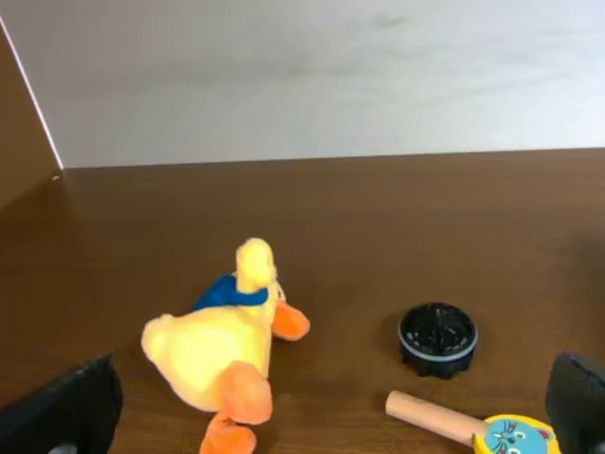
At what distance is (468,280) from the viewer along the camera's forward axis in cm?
37.3

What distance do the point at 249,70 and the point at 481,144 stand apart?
32.0 centimetres

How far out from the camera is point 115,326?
394 millimetres

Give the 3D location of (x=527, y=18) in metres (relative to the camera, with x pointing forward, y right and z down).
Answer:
(0.494, 0.258, -0.239)

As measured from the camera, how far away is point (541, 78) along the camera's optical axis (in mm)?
522

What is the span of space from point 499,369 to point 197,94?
0.52 meters

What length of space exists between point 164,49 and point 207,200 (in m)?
0.21

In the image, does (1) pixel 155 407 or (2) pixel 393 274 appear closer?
(1) pixel 155 407

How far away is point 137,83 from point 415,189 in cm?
41.0

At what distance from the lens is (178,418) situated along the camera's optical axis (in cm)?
30.4

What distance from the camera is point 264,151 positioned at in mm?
654

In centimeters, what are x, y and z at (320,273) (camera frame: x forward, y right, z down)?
(41.3, 1.7, 4.2)

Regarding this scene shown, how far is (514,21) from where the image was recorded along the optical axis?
498 millimetres

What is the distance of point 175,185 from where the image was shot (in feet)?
2.08

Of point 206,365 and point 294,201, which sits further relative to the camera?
point 294,201

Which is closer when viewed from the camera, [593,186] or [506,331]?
[506,331]

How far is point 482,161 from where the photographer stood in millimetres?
559

